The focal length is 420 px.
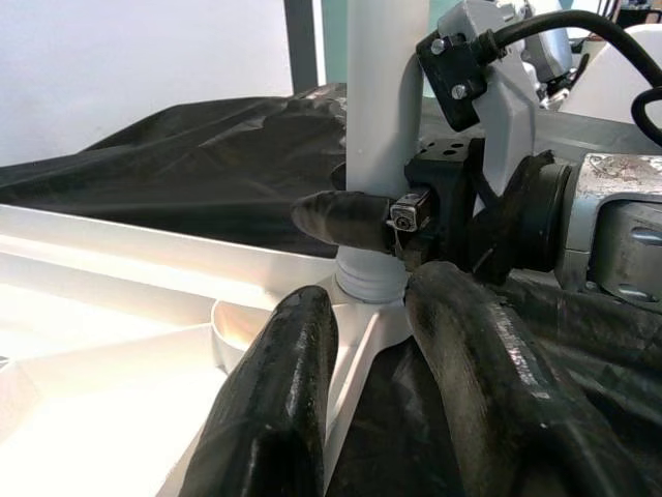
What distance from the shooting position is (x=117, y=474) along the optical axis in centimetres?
17.9

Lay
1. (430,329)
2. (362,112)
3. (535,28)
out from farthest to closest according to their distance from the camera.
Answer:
(362,112), (535,28), (430,329)

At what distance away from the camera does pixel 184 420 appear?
19.8cm

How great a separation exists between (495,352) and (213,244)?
0.725 feet

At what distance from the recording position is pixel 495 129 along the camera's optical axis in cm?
16.2

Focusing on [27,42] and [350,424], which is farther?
[27,42]

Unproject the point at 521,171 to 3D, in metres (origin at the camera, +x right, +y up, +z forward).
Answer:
(0.073, 0.031, 0.169)

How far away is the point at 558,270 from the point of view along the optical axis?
0.574 feet

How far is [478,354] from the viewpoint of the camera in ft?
0.215

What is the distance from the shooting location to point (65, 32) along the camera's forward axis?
48.8cm

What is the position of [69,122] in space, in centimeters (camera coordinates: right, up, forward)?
(-33.5, 15.7, 51.9)

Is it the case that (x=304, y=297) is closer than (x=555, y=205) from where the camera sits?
Yes

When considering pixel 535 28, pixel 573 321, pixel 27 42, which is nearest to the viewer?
pixel 535 28

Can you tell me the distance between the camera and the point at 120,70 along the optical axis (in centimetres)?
54.6

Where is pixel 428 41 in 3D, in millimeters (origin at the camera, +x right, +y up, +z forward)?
(36, 82, 165)

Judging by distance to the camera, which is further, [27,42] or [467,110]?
[27,42]

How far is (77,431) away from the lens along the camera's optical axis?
0.640ft

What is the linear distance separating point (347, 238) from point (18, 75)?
48.9 centimetres

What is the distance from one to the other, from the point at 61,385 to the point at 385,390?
16.3cm

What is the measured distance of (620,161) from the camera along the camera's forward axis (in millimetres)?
166

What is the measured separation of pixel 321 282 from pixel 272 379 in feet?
0.599

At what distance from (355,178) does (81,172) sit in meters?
0.351

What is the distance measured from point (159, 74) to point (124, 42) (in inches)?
2.30
